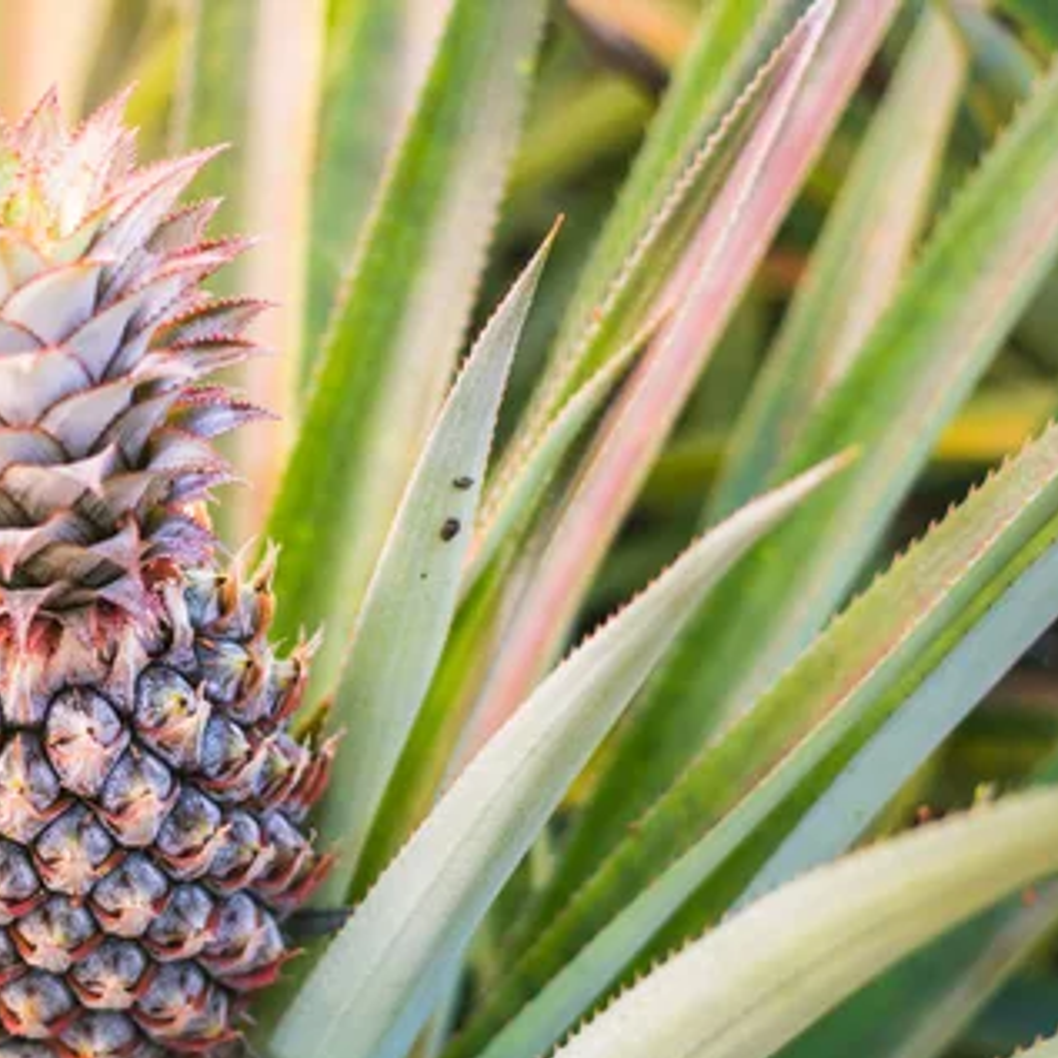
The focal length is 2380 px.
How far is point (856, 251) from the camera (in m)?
0.671
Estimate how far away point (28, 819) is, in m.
0.477
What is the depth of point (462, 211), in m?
0.580
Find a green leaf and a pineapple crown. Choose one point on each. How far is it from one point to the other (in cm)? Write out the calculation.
Green leaf: at (418, 585), depth ≈ 49.9 cm
Pineapple crown: at (25, 365), depth ≈ 46.0 cm
Gap across the image ≈ 8.9 cm
Depth gap = 49.9 - 46.0 = 3.9 cm
Total distance = sqrt(gap across the image^2 + depth gap^2) = sqrt(8.9^2 + 3.9^2) = 9.7 cm
